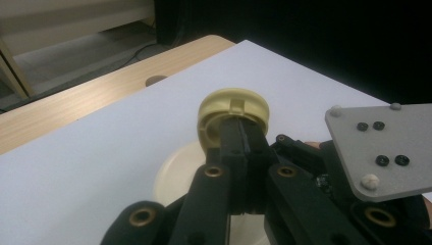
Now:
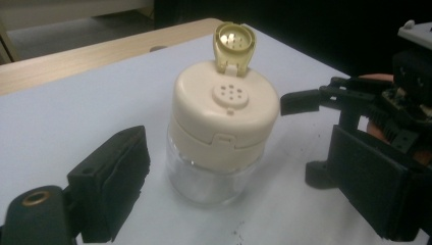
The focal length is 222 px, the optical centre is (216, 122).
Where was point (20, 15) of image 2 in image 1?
[25, 40]
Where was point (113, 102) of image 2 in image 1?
[107, 157]
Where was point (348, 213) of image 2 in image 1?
out of view
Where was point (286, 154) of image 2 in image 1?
hidden
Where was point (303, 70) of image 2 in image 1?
[314, 91]
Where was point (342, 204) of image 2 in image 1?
out of view
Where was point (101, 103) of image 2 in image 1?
[94, 160]
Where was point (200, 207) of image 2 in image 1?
out of view
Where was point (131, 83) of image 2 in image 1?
[127, 129]
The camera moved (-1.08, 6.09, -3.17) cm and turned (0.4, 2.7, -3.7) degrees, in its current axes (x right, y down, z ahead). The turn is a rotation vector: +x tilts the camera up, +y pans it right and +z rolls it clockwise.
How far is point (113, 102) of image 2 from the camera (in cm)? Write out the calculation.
Match in image 1: (107, 157)
Lens distortion: small
Corrected for the turn = (107, 157) rotated by (-0.4, -2.7, 3.7) degrees = (91, 152)
Shift in y = 152 - 102 = 50 px
Pixels from centre = 152 - 122 = 30 px
Depth = (focal length * move down - pixels from centre * move ahead) / shift = (222 * 6.09 - 30 * (-3.17)) / 50 = (1351.98 - (-95.1)) / 50 = 1447.08 / 50 = 28.9 cm
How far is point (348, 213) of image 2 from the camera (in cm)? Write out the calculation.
Match in image 1: out of view, so can't triangulate
Depth by eye ~ 23.6 cm
